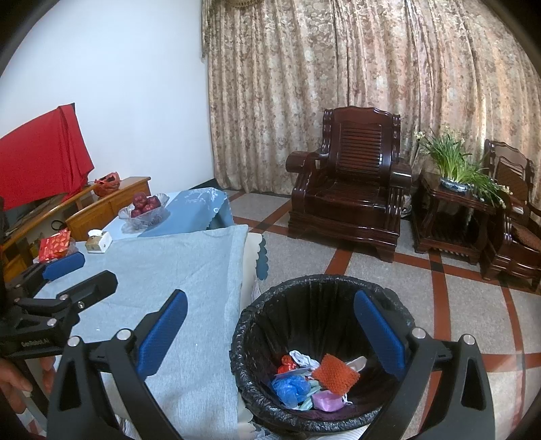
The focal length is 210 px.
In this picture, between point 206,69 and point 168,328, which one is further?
point 206,69

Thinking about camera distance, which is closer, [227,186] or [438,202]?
[438,202]

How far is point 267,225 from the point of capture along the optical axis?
5.916 ft

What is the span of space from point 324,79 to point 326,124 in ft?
1.663

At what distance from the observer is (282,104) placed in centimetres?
193.1

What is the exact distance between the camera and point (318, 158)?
163.5 centimetres

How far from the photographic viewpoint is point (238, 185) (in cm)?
265.5

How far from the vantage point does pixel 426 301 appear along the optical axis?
2.886ft

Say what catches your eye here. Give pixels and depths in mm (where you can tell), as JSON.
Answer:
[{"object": "pink scrap", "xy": [328, 404], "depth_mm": 324}, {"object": "crumpled blue bag", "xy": [291, 389], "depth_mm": 363}, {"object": "red packet", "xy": [54, 244]}, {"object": "black-lined trash bin", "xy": [321, 281], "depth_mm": 442}, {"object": "grey cloth", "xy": [176, 271], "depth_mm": 543}]

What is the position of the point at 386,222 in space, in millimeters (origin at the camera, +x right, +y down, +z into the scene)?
(718, -53, 1144)

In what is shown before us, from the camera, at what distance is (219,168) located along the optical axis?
268.3cm

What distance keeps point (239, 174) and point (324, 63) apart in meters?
1.696

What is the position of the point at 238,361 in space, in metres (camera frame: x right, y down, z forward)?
(-0.052, 0.211, 0.287)

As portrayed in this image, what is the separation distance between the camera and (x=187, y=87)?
1948 mm

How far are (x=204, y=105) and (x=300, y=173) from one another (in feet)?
6.040

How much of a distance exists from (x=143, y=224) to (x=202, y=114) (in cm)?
213.0

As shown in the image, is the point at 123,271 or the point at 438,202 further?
the point at 438,202

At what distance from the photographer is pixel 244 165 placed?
2.456m
